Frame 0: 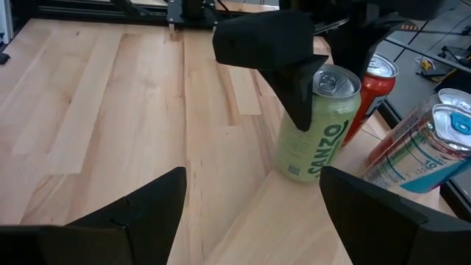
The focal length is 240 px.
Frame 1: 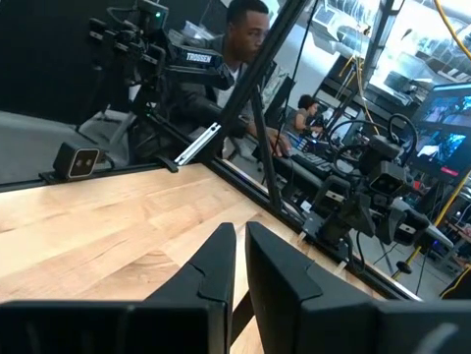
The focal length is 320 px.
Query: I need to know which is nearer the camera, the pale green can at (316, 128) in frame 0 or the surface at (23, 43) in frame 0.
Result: The pale green can at (316, 128) in frame 0
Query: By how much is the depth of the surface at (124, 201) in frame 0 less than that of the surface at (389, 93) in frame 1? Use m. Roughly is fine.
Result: 4.54 m
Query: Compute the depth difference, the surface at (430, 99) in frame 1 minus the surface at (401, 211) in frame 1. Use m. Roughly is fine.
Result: 0.91 m
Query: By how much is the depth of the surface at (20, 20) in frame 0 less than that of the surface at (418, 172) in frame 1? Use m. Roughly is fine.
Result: 0.76 m
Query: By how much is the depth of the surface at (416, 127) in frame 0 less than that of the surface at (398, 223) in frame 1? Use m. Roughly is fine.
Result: 0.36 m
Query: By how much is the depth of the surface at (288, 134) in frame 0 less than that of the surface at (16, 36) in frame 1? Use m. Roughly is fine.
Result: 1.67 m
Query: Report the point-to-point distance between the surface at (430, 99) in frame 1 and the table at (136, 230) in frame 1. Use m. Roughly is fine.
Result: 1.52 m
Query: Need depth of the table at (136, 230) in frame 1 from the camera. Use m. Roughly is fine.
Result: 0.41 m
